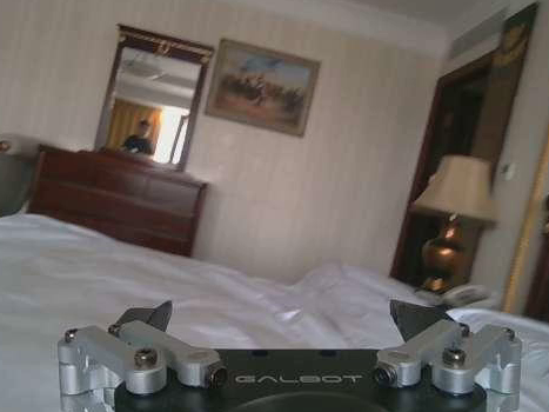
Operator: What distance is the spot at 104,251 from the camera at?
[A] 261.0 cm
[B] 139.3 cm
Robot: B
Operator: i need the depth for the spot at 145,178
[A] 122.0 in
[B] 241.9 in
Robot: A
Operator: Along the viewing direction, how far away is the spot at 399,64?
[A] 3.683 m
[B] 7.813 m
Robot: A
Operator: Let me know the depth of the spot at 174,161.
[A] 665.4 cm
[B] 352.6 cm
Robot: B
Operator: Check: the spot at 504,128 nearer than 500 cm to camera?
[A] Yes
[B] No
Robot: A
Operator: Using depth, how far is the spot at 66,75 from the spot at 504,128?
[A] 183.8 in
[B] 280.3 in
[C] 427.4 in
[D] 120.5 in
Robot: D
